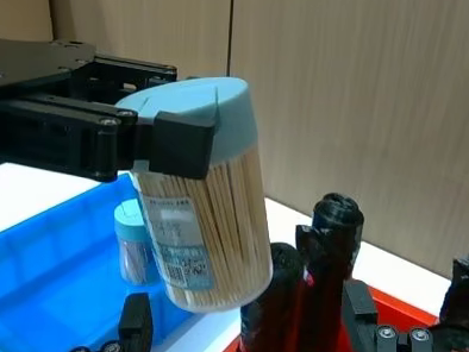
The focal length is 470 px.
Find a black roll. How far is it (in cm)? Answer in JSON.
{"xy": [270, 316], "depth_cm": 29.8}
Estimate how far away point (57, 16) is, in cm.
84.8
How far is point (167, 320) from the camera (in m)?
0.43
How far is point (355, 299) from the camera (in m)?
0.15
